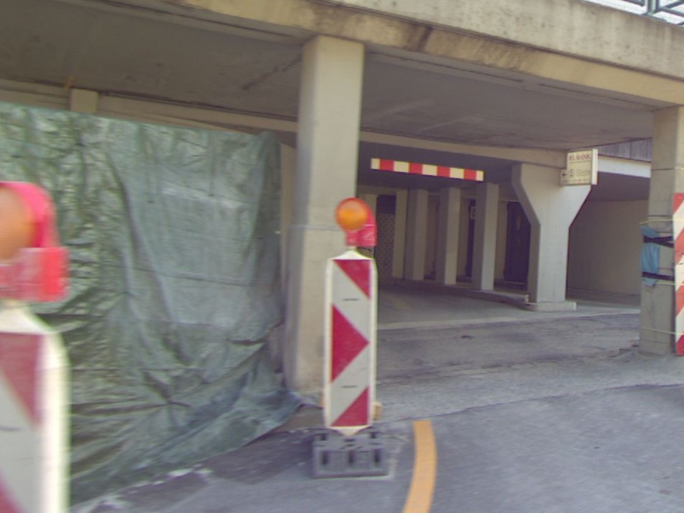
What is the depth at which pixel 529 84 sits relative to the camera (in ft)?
23.6

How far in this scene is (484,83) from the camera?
26.1 ft

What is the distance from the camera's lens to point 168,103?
1031cm

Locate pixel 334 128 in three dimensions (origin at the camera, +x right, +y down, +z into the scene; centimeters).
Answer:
(-5, -98, 608)

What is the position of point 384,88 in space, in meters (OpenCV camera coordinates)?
(0.49, -1.84, 8.61)

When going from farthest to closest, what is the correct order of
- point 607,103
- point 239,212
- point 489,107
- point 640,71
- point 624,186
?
1. point 624,186
2. point 489,107
3. point 607,103
4. point 640,71
5. point 239,212

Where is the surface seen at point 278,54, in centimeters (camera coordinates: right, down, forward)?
(-60, -188, 748)

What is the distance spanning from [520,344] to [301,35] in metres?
4.69

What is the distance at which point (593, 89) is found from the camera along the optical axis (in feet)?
23.5

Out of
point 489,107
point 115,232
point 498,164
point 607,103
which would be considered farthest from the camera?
point 498,164

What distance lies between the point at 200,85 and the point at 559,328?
5574 mm

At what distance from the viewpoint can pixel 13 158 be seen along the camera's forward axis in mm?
4150

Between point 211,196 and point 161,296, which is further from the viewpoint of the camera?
point 211,196

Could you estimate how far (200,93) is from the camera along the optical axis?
9.92 metres

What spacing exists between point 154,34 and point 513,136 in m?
6.15

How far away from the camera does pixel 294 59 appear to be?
7.58 metres

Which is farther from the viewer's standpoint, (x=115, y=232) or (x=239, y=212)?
(x=239, y=212)

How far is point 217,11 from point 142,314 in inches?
86.7

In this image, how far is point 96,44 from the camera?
308 inches

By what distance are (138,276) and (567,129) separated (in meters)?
7.24

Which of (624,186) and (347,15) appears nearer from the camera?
(347,15)

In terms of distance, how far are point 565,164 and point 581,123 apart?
2.81 m

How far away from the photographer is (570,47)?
6362 mm
